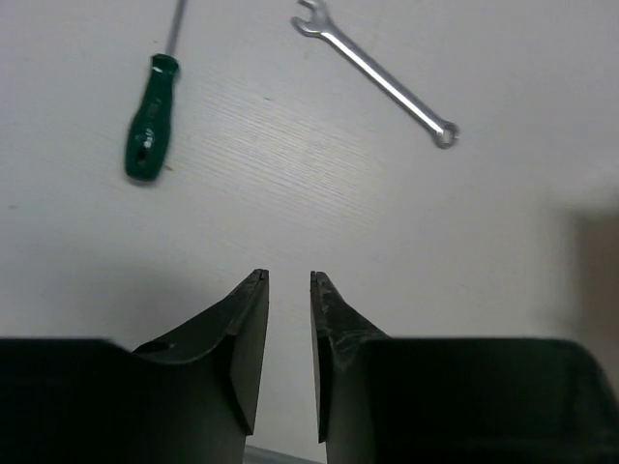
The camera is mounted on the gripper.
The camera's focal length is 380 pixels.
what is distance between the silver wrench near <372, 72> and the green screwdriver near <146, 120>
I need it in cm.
roughly 19.8 cm
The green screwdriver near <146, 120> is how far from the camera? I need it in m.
roughly 0.282 m
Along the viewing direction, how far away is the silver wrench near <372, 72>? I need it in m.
roughly 0.339 m
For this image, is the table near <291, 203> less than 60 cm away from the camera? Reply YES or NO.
YES
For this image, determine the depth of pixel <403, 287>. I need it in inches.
roughly 14.3 in
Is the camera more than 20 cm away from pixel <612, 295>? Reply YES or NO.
YES
